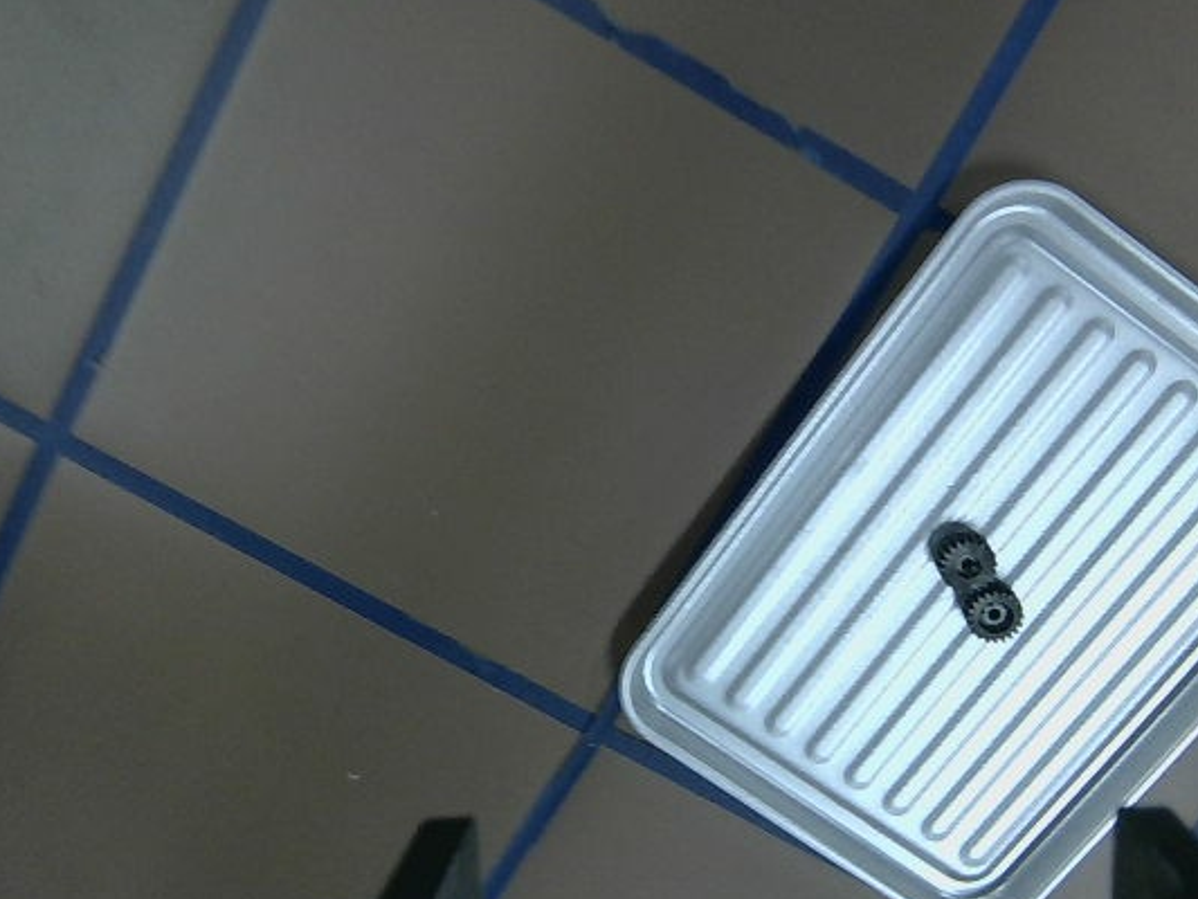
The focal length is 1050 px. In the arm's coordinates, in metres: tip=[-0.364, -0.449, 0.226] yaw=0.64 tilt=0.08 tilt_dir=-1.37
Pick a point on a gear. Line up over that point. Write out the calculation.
Gear: pixel (990, 607)
Spot straight below the gripper: (765, 499)
Error right in the picture ≈ 0.084 m
Error up in the picture ≈ -0.043 m
Picture right, in the arm's axes = (cos(yaw), sin(yaw)) = (cos(0.64), sin(0.64)) = (0.802, 0.597)
Picture up, in the arm's axes = (-sin(yaw), cos(yaw)) = (-0.597, 0.802)
Move = error right × picture right + error up × picture up = 0.084 × (0.802, 0.597) + (-0.043) × (-0.597, 0.802) = (0.093, 0.016) m
Goal = tip + move = (-0.364, -0.449) + (0.093, 0.016) = (-0.271, -0.433) m
Distance to move = √(0.093² + 0.016²) = 0.094 m
Lined up before the move (within 0.02 m)? 0.094 ≥ 0.02, so no
